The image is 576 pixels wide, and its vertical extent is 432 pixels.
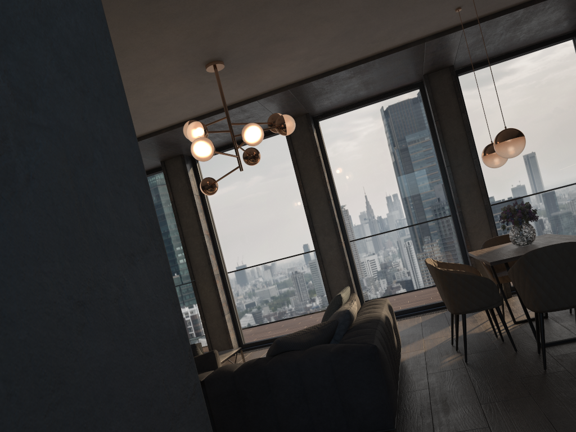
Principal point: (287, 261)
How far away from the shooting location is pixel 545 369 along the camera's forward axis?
11.1 feet

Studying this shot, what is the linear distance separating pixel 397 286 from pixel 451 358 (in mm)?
2657

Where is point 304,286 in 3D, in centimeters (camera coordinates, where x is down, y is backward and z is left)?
(35, -719, -23)

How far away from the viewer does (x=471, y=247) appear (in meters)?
6.36

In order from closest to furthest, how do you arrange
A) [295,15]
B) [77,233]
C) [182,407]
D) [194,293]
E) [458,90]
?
[77,233]
[182,407]
[295,15]
[458,90]
[194,293]

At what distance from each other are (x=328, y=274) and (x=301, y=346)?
364 centimetres

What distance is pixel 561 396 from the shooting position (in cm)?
291

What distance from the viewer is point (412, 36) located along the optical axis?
508 centimetres

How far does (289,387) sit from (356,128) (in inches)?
187

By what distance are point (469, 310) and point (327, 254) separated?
3002 millimetres

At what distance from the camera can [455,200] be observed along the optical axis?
6.34 meters

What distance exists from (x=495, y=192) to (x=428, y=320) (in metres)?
1.93

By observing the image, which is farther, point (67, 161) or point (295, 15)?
point (295, 15)

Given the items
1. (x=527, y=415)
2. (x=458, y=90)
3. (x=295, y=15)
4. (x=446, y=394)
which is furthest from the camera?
(x=458, y=90)

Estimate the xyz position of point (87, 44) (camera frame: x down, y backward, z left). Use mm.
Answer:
(-304, -694, 280)

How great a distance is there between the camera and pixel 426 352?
465 cm

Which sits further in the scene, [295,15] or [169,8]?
[295,15]

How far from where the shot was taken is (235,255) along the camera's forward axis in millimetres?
7408

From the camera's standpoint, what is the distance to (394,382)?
3.00 metres

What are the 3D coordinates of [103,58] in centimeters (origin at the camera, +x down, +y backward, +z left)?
(-30, -73, 27)

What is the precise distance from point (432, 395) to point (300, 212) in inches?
161

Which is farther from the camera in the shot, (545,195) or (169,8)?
(545,195)

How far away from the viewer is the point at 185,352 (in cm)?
75
